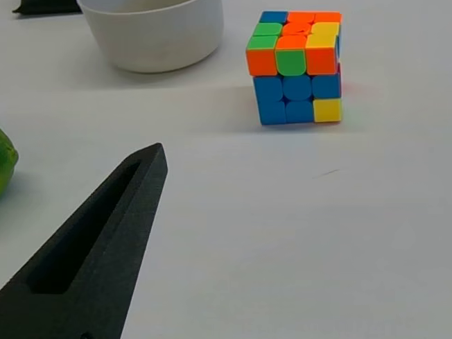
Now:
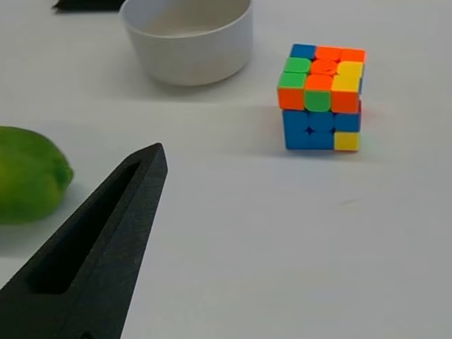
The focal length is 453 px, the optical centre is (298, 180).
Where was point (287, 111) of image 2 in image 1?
[258, 78]
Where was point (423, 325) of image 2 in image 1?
[428, 294]
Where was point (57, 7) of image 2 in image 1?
[18, 12]
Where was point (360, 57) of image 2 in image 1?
[336, 18]
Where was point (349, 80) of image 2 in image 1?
[324, 38]
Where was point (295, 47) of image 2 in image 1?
[265, 14]
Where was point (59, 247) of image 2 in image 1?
on the gripper
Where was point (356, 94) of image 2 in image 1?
[334, 52]
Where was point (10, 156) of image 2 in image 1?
out of view
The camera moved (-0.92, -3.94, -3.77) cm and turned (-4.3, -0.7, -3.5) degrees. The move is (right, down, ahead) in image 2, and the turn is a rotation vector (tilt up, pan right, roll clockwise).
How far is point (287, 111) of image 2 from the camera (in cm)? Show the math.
In image 1: (258, 78)
Lens distortion: small
With the camera's turn undone = (258, 78) rotated by (4.3, 0.7, 3.5) degrees = (270, 40)
Parallax in y = 40 - 111 = -71 px
Pixels from centre = 40 - 180 = -140 px
Depth = (focal length * move down - pixels from centre * move ahead) / parallax = (453 * (-3.94) - (-140) * (-3.77)) / (-71) = (-1784.82 - 527.8) / (-71) = -2312.62 / (-71) = 32.6 cm
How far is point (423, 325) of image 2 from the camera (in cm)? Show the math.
In image 1: (428, 294)
Lens distortion: small
With the camera's turn undone = (428, 294) rotated by (4.3, 0.7, 3.5) degrees = (426, 267)
Parallax in y = 267 - 325 = -58 px
Pixels from centre = 267 - 180 = 87 px
Depth = (focal length * move down - pixels from centre * move ahead) / parallax = (453 * (-3.94) - 87 * (-3.77)) / (-58) = (-1784.82 - (-327.99)) / (-58) = -1456.83 / (-58) = 25.1 cm
